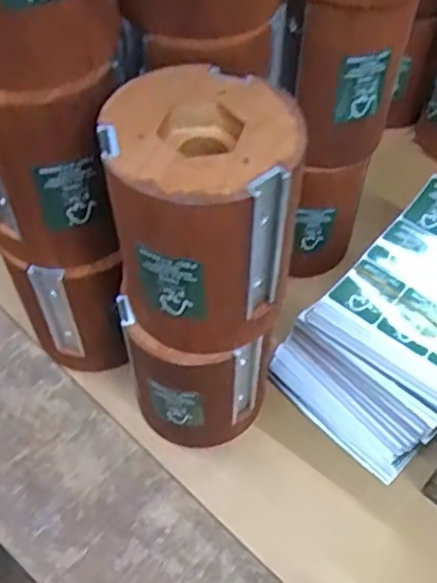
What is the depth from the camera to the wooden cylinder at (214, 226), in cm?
28.3
